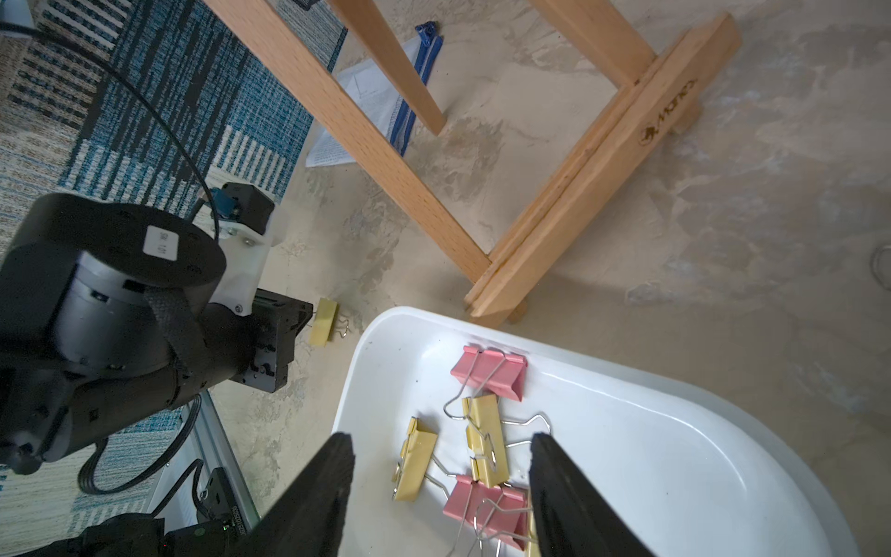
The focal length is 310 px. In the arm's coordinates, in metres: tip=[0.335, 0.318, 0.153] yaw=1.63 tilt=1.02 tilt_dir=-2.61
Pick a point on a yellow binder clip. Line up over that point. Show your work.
Yellow binder clip: pixel (322, 322)
Spot straight below the gripper: (571, 435)
Error right in the image ~ -0.264 m
Error up in the image ~ 0.104 m
Image right, in the arm's axes = (cos(yaw), sin(yaw)) = (cos(1.63), sin(1.63)) = (-0.059, 0.998)
Image up, in the arm's axes = (-sin(yaw), cos(yaw)) = (-0.998, -0.059)
Move = error right * image right + error up * image up = -0.264 * (-0.059, 0.998) + 0.104 * (-0.998, -0.059) = (-0.088, -0.270) m
Goal = tip + move = (0.335, 0.318) + (-0.088, -0.270) = (0.247, 0.048) m
Distance to move = sqrt((-0.088)**2 + (-0.270)**2) = 0.284 m
Lined up before moving (within 0.02 m)? 0.284 >= 0.02, so no
